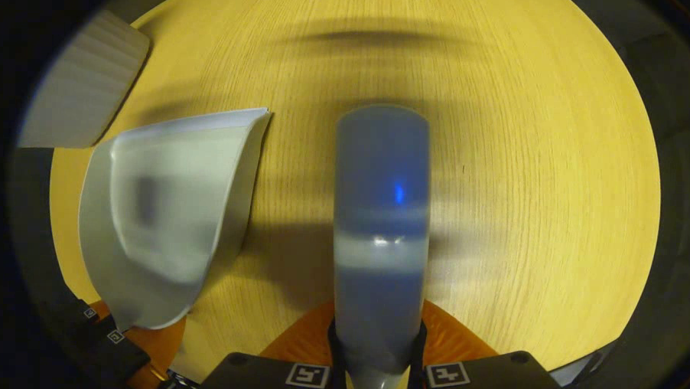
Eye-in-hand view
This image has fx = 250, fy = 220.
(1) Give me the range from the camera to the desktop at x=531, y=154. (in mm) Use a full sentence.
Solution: The camera sees the desktop at x=531, y=154 at a depth of 129 millimeters.
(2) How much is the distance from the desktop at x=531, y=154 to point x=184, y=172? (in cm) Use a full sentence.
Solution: Between the desktop at x=531, y=154 and point x=184, y=172, the distance is 25.5 centimeters.
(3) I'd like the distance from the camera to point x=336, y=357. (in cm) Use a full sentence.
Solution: In camera coordinates, point x=336, y=357 has a depth of 8.1 centimeters.
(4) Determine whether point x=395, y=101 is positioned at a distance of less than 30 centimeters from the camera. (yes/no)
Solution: Yes
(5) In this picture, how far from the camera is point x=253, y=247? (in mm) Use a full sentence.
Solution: Point x=253, y=247 sits 156 millimeters from the camera.
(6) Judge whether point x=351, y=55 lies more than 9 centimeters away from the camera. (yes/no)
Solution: Yes
